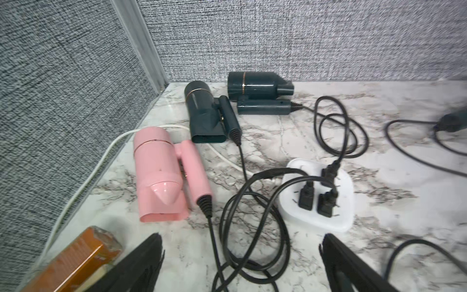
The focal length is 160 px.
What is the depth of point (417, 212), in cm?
23.0
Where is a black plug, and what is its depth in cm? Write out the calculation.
Position in the image: (328, 198)
Edge pixels: (318, 200), (335, 204)
Apparent span = sqrt((335 - 318)^2 + (204 - 200)^2) = 17 px
Actual span: about 2.1 cm
Distance = focal length * actual span / apparent span = 160 * 2.1 / 17 = 19.8 cm
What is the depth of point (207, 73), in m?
0.543
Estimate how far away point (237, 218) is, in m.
0.243
